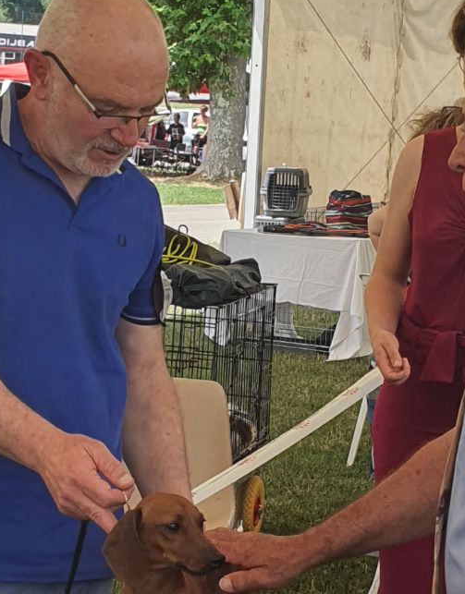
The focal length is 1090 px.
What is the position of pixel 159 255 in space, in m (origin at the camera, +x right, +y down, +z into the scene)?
(-0.14, -0.08, 2.04)

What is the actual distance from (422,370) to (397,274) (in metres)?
0.36

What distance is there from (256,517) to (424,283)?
6.18 ft

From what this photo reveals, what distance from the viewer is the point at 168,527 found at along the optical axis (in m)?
1.47

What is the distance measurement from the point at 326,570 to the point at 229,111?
62.1ft

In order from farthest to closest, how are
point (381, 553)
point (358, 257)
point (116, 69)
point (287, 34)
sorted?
point (287, 34)
point (358, 257)
point (381, 553)
point (116, 69)

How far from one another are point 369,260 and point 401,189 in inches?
211

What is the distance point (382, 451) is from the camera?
9.05 ft

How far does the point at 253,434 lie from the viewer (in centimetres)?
528

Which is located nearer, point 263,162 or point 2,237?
point 2,237

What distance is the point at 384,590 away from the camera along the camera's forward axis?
269cm

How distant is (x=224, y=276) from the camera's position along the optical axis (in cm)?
516

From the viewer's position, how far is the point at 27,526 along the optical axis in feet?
5.86

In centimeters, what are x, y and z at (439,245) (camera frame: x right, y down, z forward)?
(50, -13, 264)

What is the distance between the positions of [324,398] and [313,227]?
1329 millimetres

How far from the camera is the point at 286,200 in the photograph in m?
8.97

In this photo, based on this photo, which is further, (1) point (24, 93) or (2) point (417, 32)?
(2) point (417, 32)

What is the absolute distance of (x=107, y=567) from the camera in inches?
74.8

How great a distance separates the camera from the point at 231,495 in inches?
146

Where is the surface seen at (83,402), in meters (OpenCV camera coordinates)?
(-0.25, 0.18, 1.82)

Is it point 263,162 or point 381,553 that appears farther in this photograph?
point 263,162

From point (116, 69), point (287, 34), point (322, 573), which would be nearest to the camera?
point (116, 69)

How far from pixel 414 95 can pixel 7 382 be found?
9.83 m
